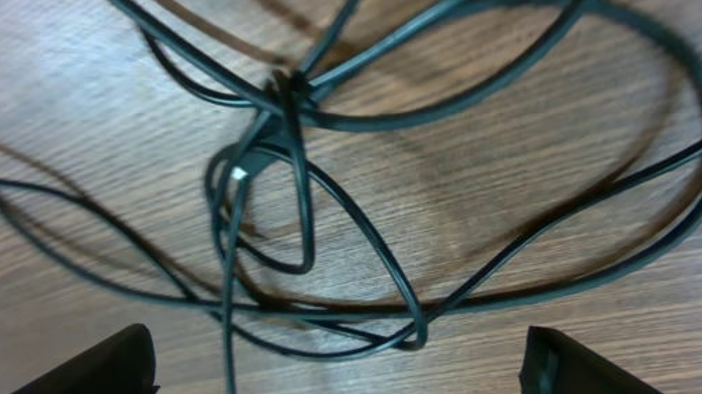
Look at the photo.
From the lens, the point at column 600, row 194 is about 135 mm away.
Taking depth into account, the point at column 246, row 140 and the point at column 429, row 126 are 59 mm apart.
The camera sees the point at column 528, row 248 at a depth of 148 mm.
From the viewpoint of this photo, the point at column 429, row 126 is 136 mm away.
The point at column 389, row 125 is at a depth of 136 mm.
The point at column 246, row 140 appears at a camera distance of 146 mm.
Seen from the camera, the point at column 322, row 250 lies at a depth of 164 mm.
